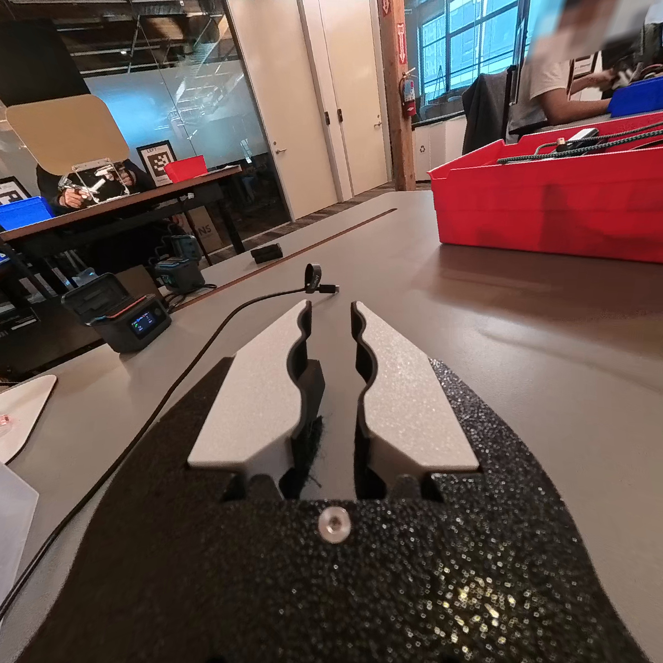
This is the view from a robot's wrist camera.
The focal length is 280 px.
Looking at this photo, would you say the spot at (458, 79) is nearer to the camera than the spot at (537, 416)? no
What depth does the camera see the spot at (491, 310) at, in millimetres? It's about 270 millimetres away.
At what distance from the camera does the spot at (446, 502) appear, in millimetres? Maybe 57 millimetres.
Where along the depth axis is the spot at (3, 157), counting from the camera, in millimetres? Roughly 2467 millimetres.
Between the spot at (217, 306) and the spot at (399, 414), which is further from where the shot was taken? The spot at (217, 306).
Find the distance between the spot at (537, 416) and the spot at (3, 157). Answer in millimetres. Straight line: 4128 millimetres.
I'd like to know the distance between the spot at (458, 79) and the spot at (446, 502). Answer in millimetres. The distance is about 5813 millimetres.
